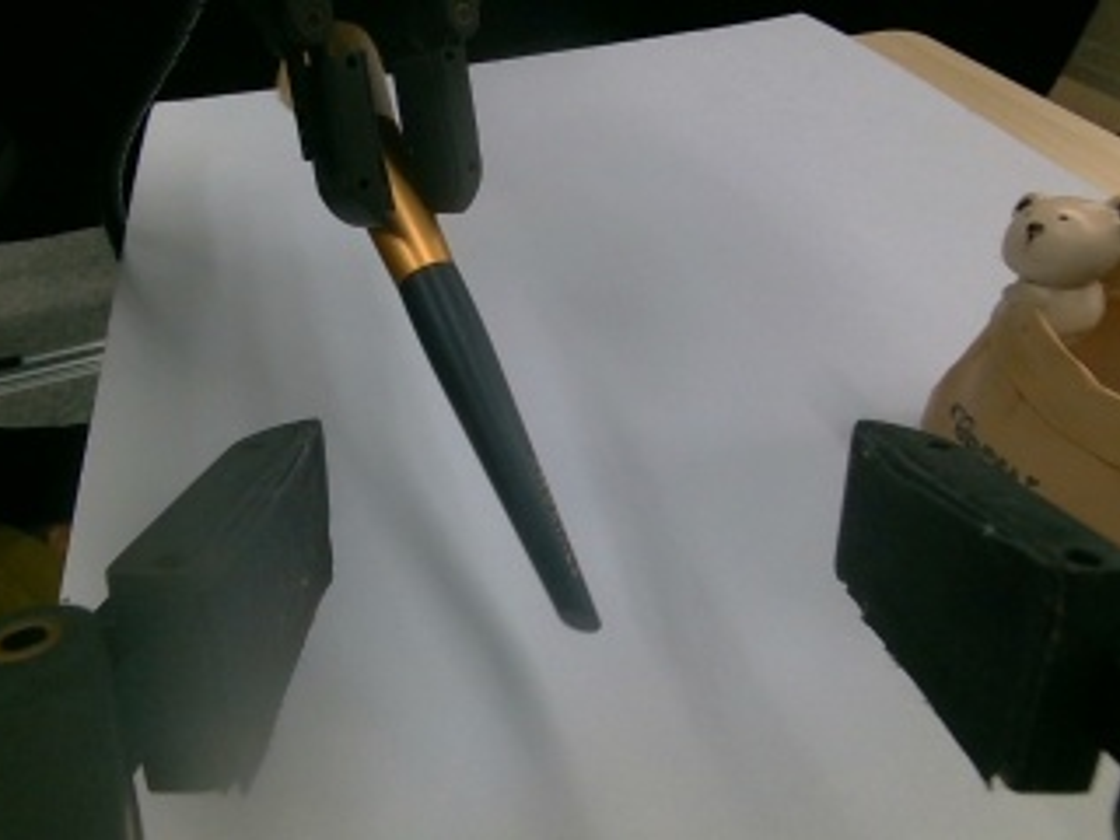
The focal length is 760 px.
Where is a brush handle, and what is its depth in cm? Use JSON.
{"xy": [435, 295], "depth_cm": 18.4}
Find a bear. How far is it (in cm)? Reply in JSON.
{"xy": [1065, 232], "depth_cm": 19.7}
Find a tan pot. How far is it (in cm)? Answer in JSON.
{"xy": [1118, 418], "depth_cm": 18.8}
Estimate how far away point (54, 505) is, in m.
0.395
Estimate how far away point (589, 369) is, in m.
0.313
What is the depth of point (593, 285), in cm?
35.2
